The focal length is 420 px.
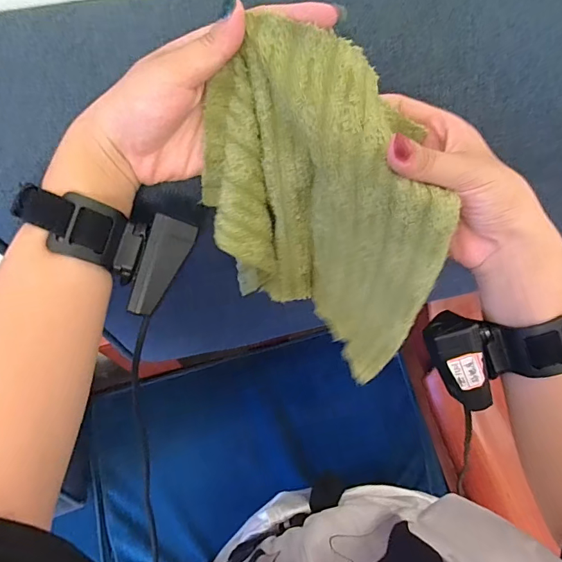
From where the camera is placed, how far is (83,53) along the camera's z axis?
267 mm

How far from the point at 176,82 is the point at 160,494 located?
0.82 m

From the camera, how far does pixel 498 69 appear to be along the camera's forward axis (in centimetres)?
30.7

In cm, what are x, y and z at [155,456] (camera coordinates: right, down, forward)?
(-25.6, 36.0, 85.1)

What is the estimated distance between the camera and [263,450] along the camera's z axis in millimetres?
858

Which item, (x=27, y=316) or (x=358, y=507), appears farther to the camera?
(x=358, y=507)

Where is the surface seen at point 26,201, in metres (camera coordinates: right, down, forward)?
(-0.147, -0.046, 0.248)

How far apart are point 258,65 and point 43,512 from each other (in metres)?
0.28

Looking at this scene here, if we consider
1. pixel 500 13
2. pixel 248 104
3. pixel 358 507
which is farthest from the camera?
pixel 358 507

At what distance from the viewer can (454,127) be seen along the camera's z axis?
0.26m

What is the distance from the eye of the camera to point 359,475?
0.84 metres

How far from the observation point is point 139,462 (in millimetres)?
844

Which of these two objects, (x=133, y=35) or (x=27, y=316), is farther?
(x=133, y=35)

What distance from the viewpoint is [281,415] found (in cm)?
87.0

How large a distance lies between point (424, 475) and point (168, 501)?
518 mm

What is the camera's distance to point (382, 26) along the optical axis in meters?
0.29

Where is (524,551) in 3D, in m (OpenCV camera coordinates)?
(0.178, 0.197, 0.292)

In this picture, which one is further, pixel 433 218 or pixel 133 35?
pixel 133 35

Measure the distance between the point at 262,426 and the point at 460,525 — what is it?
1.923 feet

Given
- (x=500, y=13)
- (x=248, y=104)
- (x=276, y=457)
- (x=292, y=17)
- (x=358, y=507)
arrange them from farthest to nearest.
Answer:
(x=276, y=457)
(x=358, y=507)
(x=500, y=13)
(x=248, y=104)
(x=292, y=17)

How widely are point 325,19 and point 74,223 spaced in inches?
6.99

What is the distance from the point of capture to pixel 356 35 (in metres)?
0.28

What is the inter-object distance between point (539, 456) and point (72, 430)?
0.31 meters
